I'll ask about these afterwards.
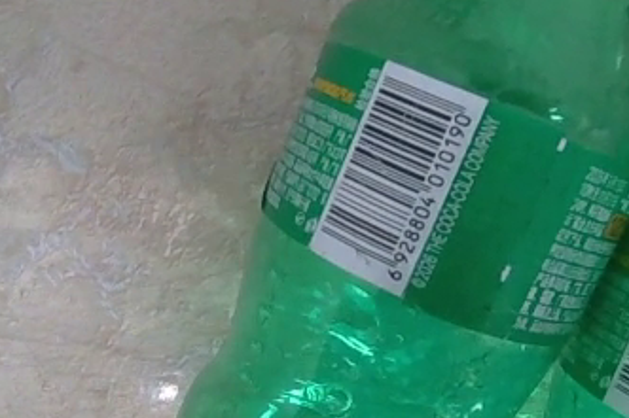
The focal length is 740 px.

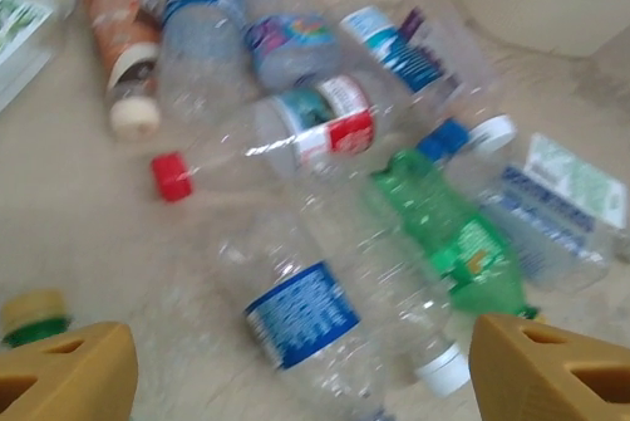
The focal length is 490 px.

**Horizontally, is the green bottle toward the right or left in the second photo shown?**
Left

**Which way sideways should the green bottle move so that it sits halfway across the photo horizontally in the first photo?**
Left

